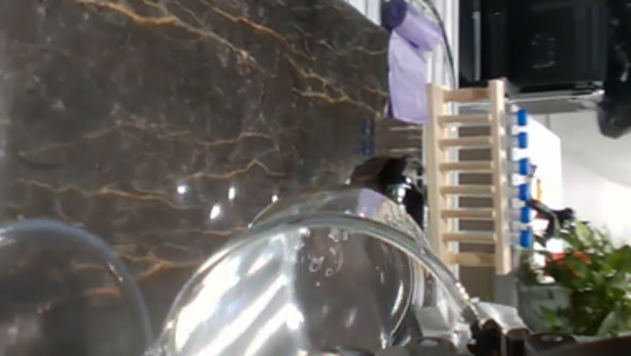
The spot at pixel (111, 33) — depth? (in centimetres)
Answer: 41cm
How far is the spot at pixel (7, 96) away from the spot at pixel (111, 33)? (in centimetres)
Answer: 8cm
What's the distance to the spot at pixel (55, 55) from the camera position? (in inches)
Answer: 15in
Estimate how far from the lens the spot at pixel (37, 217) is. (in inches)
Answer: 14in
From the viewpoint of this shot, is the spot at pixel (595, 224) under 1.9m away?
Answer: Nope
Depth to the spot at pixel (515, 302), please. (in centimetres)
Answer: 217cm
